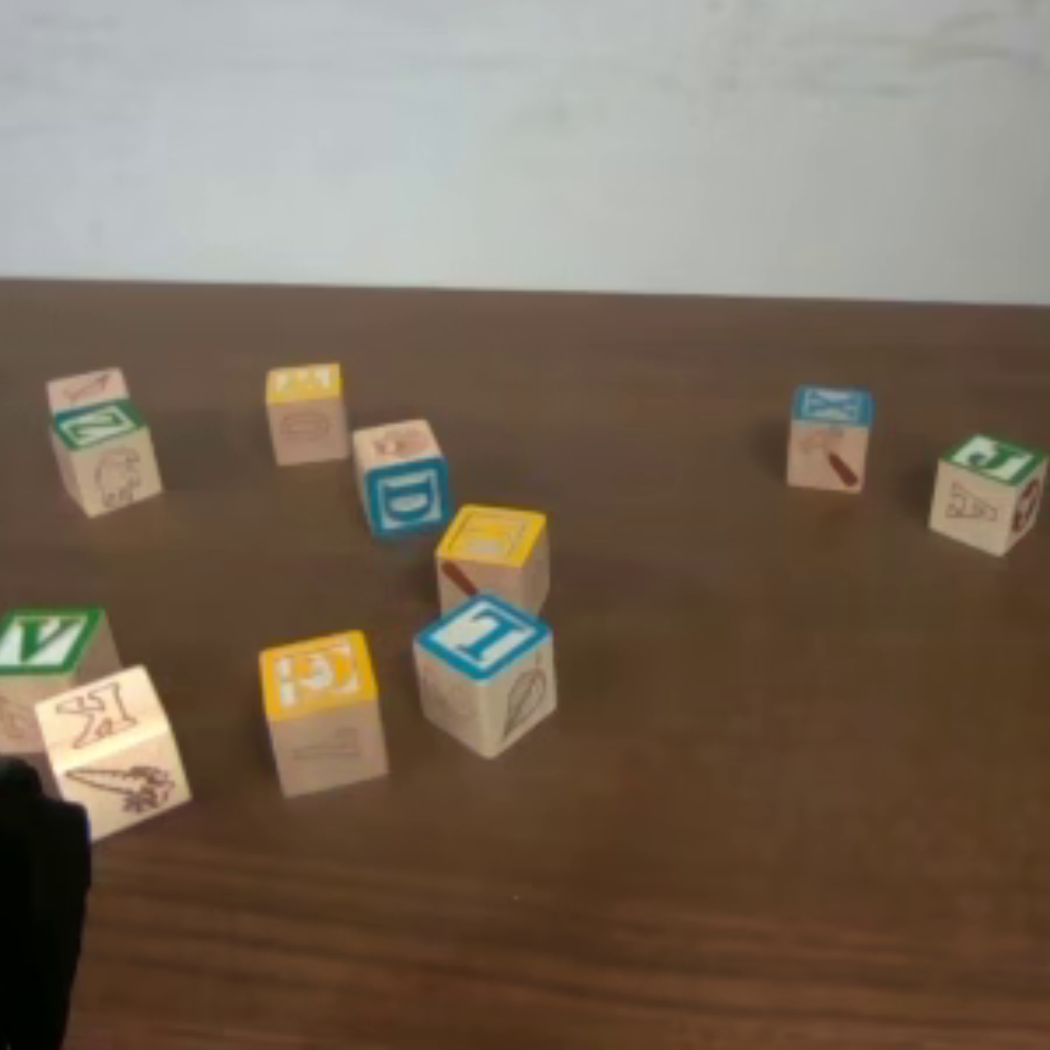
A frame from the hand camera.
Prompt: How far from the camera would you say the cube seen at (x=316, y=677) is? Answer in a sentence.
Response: The z-distance from the camera to the cube seen at (x=316, y=677) is 32 centimeters.

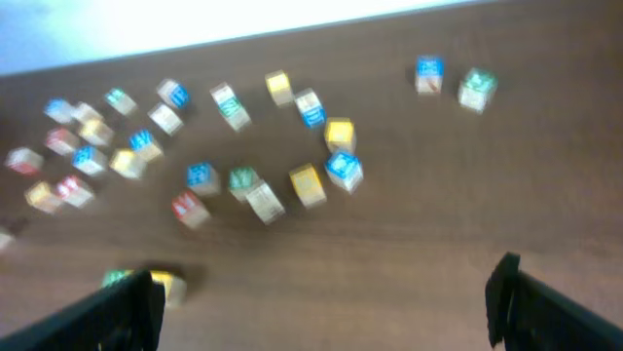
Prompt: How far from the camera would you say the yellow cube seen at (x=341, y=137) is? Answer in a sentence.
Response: The z-distance from the camera to the yellow cube seen at (x=341, y=137) is 40 centimeters.

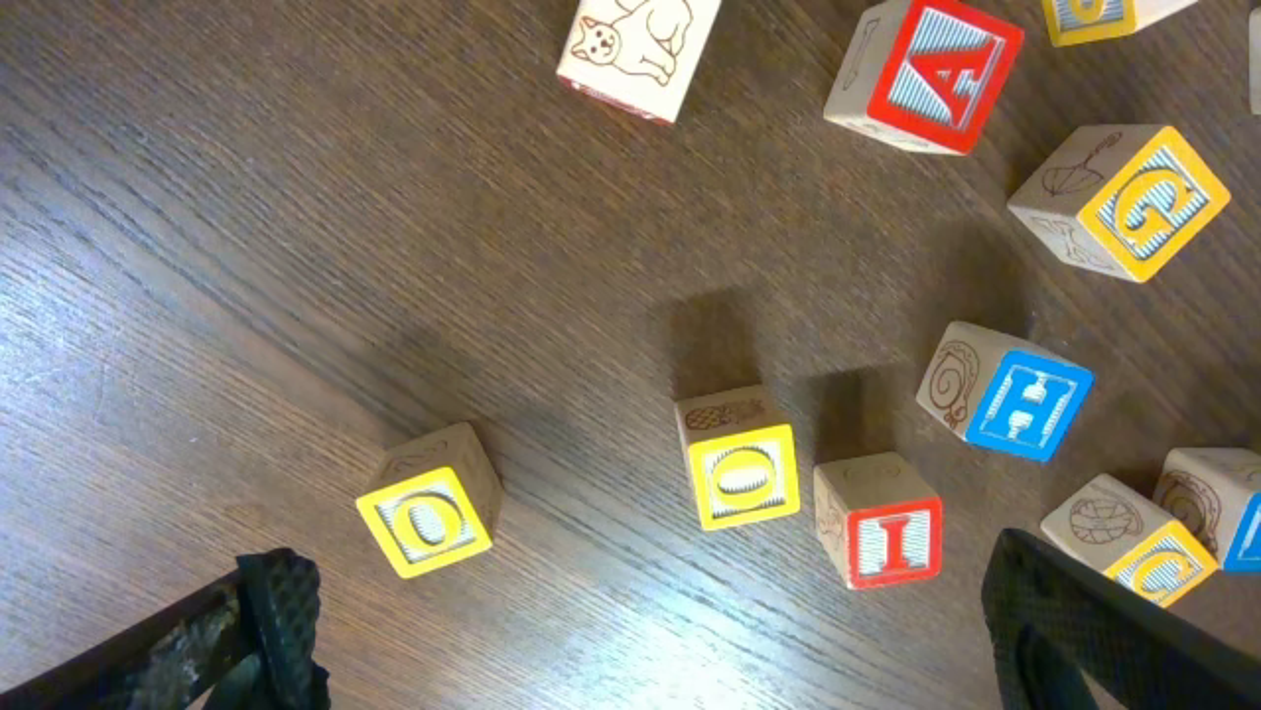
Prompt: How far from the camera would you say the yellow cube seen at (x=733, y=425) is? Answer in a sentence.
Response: The z-distance from the camera to the yellow cube seen at (x=733, y=425) is 19 centimeters.

